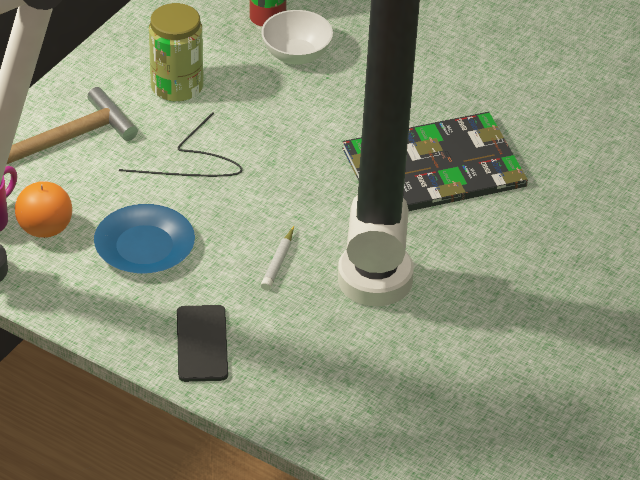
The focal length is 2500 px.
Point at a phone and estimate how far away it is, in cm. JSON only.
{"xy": [202, 343], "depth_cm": 349.8}
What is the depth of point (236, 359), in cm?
348.8
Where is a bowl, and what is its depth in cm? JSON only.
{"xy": [297, 36], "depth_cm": 399.5}
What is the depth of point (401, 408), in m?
3.428
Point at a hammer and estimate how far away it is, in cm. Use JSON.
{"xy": [78, 127], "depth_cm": 380.4}
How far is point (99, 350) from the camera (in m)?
3.496
